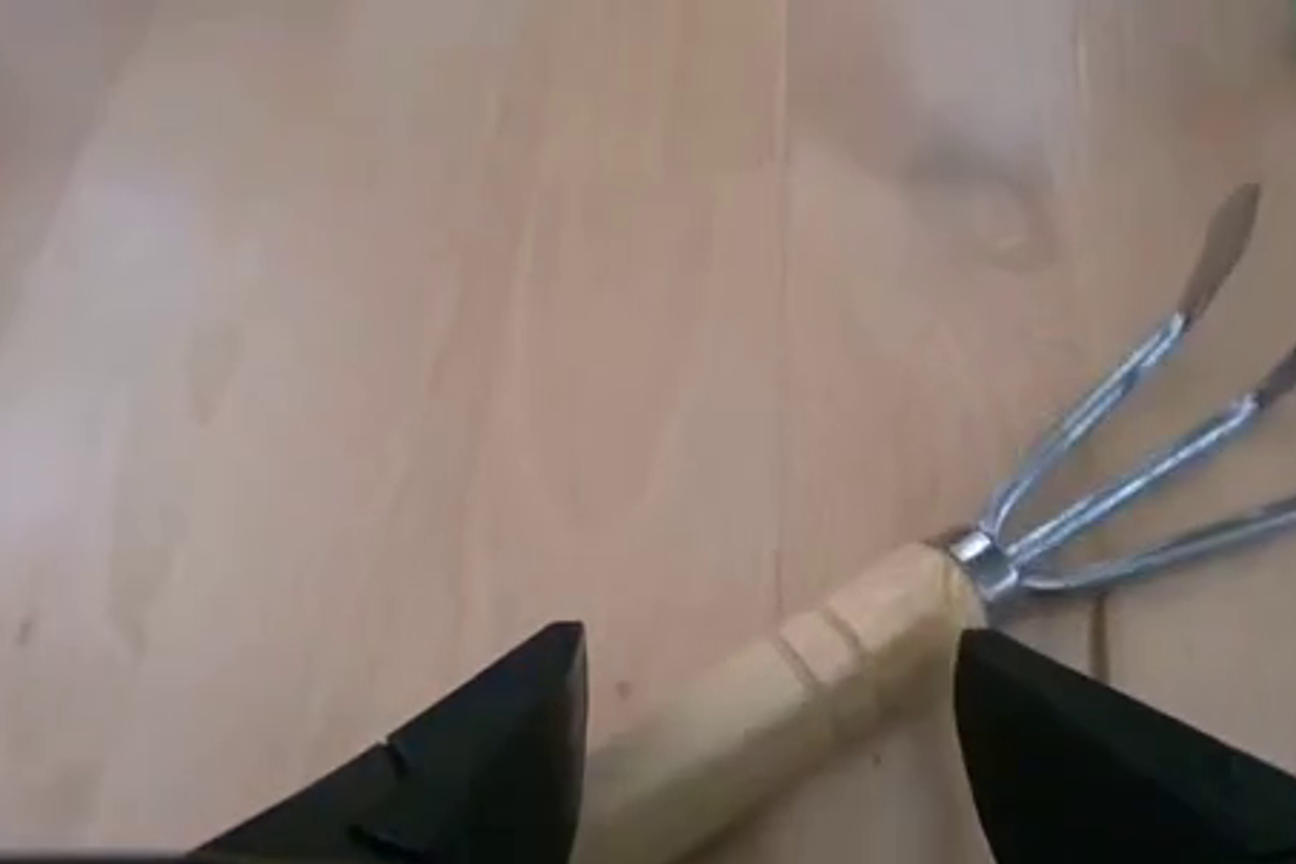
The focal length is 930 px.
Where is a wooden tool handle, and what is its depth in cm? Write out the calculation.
Location: (808, 688)
Opposite edges: (709, 674), (780, 784)
Span in the image = √((780 - 709)² + (784 - 674)²) = 131 px
True span ≈ 1.6 cm
Distance = focal length · true span / span in the image = 930 · 1.6 / 131 = 11.4 cm
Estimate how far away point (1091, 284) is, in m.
0.147
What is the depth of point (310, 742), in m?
0.127
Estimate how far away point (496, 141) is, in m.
0.174
